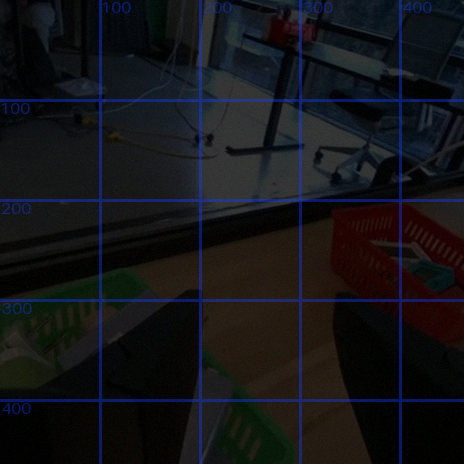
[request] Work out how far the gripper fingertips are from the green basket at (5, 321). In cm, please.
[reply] 17.3 centimeters
